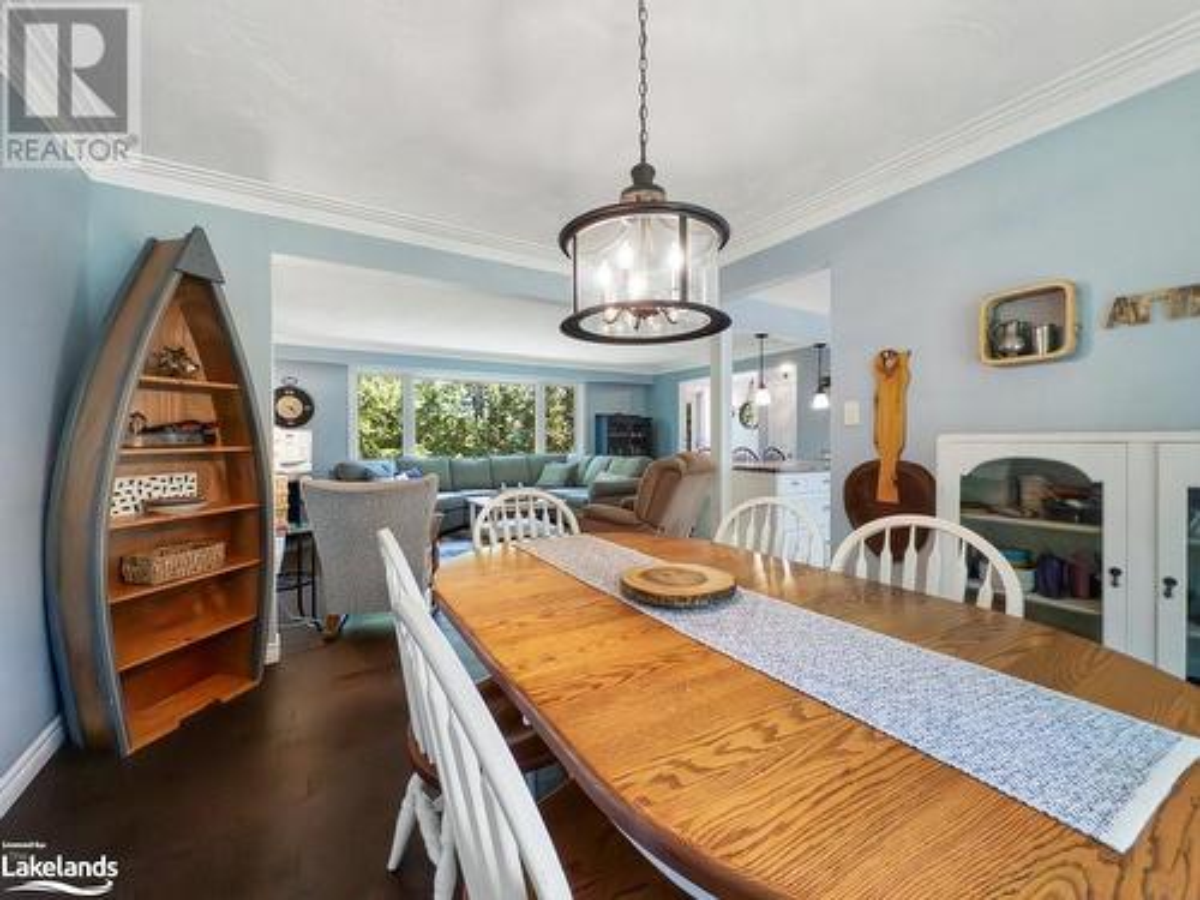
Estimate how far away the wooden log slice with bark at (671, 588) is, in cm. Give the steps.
Opposite edges: (619, 584), (737, 588)
Physical size ≈ 29.8 cm
Apparent size = √((737 − 619)² + (588 − 584)²) = 118 px
Focal length ≈ 520 px
Distance from the camera = focal length × physical size ÷ apparent size = 520 × 29.8 ÷ 118 = 131.3 cm
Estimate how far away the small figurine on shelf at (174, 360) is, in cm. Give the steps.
Opposite edges: (148, 362), (200, 367)
Physical size ≈ 22.2 cm
Apparent size = √((200 − 148)² + (367 − 362)²) = 52 px
Distance from the camera = focal length × physical size ÷ apparent size = 520 × 22.2 ÷ 52 = 222.0 cm
